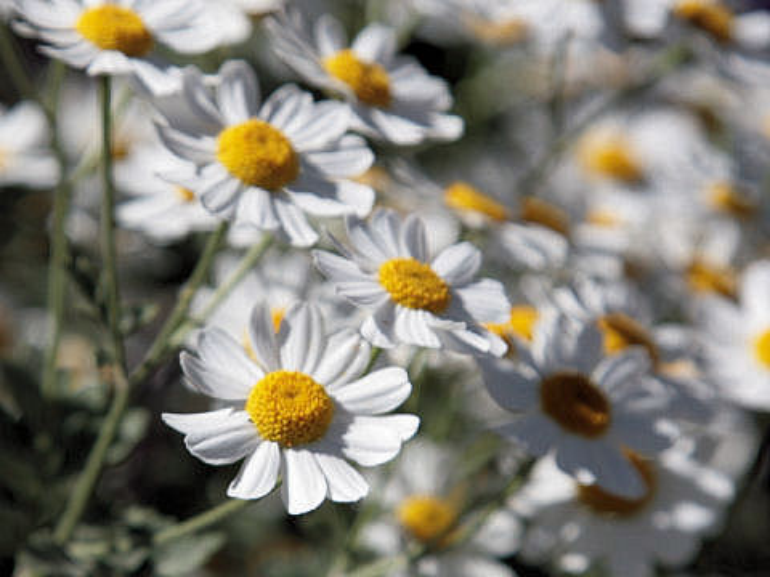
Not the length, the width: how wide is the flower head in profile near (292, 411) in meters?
0.03 m.

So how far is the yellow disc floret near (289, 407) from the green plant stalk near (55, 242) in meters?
0.05 m.

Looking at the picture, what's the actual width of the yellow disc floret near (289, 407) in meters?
0.01 m.

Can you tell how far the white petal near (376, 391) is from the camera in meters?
0.20 m.

